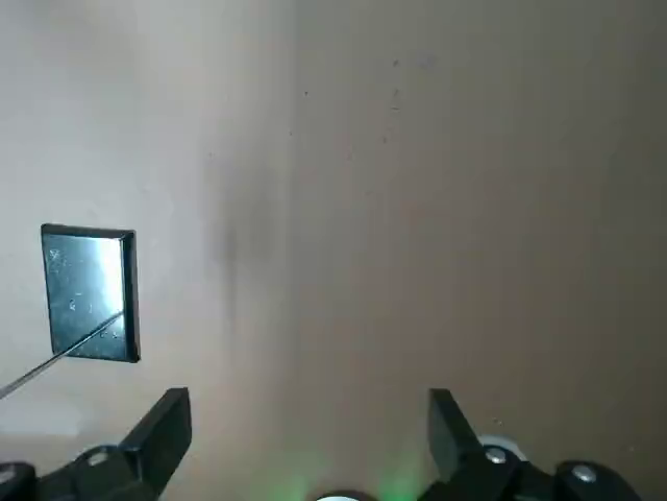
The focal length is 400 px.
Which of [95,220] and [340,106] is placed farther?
[95,220]

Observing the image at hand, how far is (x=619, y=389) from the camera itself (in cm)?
61.3

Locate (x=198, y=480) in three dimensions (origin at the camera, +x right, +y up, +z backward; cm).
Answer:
(-23.2, -38.8, -68.0)

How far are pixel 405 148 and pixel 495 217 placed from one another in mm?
158

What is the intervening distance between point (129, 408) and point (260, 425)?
21.5 cm

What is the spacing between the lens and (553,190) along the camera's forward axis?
548 millimetres

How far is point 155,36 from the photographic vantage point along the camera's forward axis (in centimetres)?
52.3

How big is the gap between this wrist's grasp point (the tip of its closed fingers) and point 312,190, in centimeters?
42.9

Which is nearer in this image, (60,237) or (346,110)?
(346,110)

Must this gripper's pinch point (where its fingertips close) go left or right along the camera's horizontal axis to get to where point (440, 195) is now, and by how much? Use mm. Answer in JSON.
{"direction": "right", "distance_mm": 154}

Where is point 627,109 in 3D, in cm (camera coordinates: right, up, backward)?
(38.1, 18.6, -52.1)

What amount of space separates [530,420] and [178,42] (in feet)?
2.463

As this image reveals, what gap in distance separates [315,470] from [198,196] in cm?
47.8

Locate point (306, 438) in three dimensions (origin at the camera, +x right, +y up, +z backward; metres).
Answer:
(-0.045, -0.303, -0.652)

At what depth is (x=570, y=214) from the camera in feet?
1.820

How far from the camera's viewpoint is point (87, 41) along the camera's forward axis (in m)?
0.527

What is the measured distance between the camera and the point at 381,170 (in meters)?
0.551

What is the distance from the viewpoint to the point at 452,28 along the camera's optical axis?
1.665 feet

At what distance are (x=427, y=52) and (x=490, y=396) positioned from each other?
1.660 ft

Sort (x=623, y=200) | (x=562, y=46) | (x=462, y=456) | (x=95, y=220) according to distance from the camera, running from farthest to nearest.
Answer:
(x=95, y=220)
(x=623, y=200)
(x=562, y=46)
(x=462, y=456)

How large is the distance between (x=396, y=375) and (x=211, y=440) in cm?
32.5

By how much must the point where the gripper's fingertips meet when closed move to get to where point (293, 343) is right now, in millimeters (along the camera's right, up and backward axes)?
(-55, -85, -459)

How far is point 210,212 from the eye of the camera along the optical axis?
22.58 inches

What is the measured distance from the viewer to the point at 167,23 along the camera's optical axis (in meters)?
0.519

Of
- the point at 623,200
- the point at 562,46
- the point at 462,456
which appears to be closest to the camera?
the point at 462,456

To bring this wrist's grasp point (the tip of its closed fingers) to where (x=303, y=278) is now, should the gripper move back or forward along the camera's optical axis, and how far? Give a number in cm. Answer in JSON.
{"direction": "forward", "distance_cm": 43.4}

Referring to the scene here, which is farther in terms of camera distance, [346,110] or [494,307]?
[494,307]
